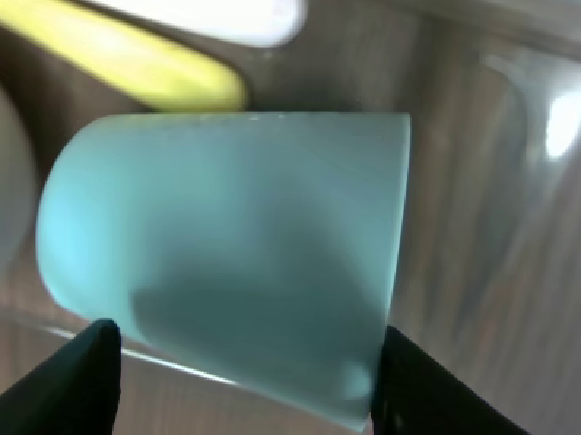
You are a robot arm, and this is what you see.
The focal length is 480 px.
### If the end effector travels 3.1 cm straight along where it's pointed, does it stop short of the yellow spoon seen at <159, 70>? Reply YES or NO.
YES

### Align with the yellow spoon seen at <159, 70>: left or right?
left

